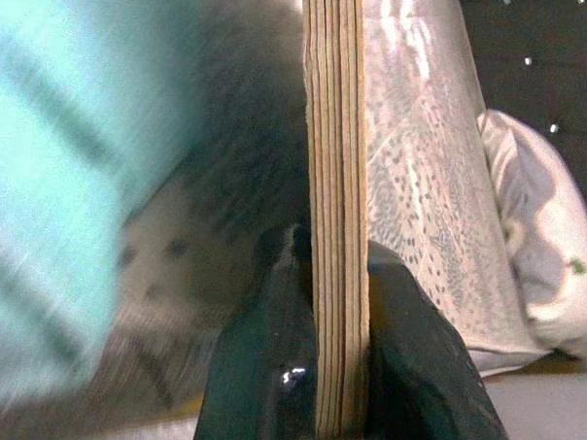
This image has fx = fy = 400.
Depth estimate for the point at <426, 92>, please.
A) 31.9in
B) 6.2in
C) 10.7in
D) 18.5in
D)
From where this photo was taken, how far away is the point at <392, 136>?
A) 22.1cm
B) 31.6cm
B)
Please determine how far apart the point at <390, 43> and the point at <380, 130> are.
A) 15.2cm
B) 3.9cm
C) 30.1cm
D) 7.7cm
A)
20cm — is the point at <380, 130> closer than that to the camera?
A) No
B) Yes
A)
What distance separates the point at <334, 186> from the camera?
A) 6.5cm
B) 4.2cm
A)
